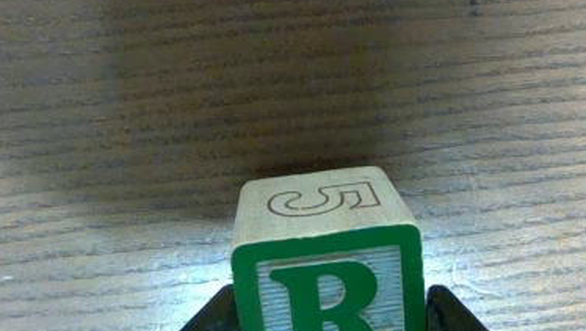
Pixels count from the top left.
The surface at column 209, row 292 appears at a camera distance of 12.1 cm.
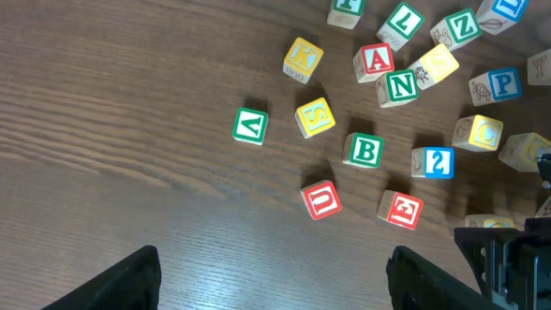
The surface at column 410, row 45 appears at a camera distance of 33.4 cm.
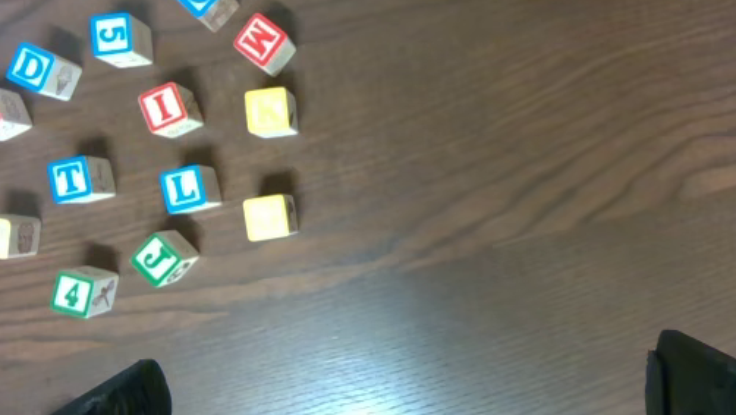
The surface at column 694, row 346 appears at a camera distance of 7.7 cm.
